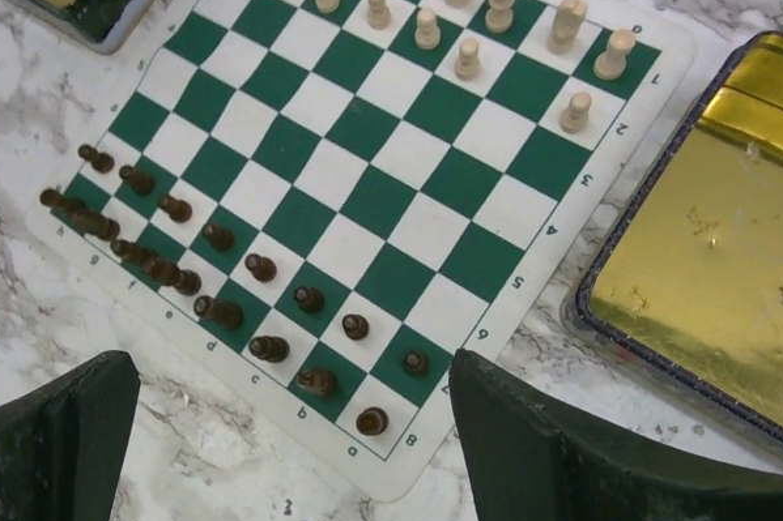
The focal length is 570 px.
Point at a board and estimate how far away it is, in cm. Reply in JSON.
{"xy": [401, 176], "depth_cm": 35.9}
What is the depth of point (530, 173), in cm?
34.3
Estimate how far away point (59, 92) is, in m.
0.438
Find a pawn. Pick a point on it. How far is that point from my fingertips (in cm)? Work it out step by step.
Where the fingertips would meet: at (290, 362), depth ≈ 14.9 cm
Pawn: at (467, 65), depth ≈ 35.2 cm
Forward = object depth - fingertip depth = 35.2 - 14.9 = 20.3 cm
Right of the fingertips ≈ 10.3 cm
Down from the fingertips ≈ -15.9 cm
Straight-line distance = √(forward² + right² + down²) = √(20.3² + 10.3² + (-15.9)²) = 27.8 cm
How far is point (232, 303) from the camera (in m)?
0.365
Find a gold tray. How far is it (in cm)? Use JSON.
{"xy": [720, 287], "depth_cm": 30.5}
